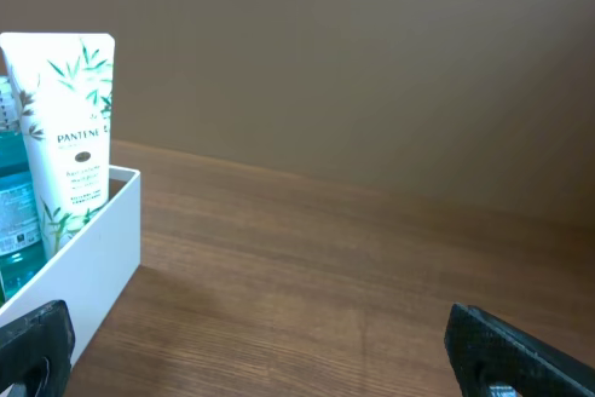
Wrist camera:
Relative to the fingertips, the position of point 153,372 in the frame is lower.
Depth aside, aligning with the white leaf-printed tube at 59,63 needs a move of 0.143 meters left and 0.032 meters up.
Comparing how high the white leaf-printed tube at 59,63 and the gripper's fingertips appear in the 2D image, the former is higher.
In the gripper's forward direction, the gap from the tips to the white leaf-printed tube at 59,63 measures 0.198 meters.
